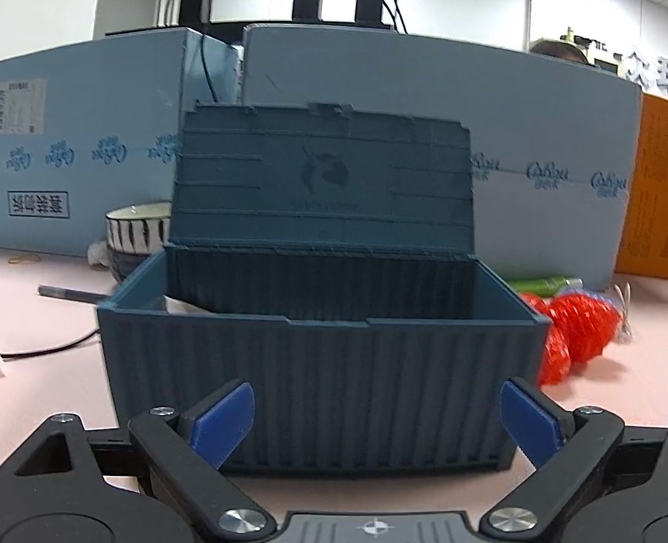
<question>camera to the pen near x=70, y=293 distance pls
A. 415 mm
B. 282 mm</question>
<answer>A.</answer>
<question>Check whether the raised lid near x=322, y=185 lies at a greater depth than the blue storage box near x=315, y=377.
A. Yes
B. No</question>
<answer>A.</answer>
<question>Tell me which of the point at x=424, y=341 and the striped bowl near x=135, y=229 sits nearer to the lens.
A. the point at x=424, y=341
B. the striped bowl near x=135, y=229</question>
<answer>A.</answer>
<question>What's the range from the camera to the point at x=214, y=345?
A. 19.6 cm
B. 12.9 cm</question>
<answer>A.</answer>
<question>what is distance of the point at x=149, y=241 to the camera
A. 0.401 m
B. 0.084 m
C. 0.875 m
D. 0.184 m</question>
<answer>A.</answer>
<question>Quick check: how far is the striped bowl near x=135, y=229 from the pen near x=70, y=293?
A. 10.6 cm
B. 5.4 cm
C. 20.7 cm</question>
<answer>A.</answer>
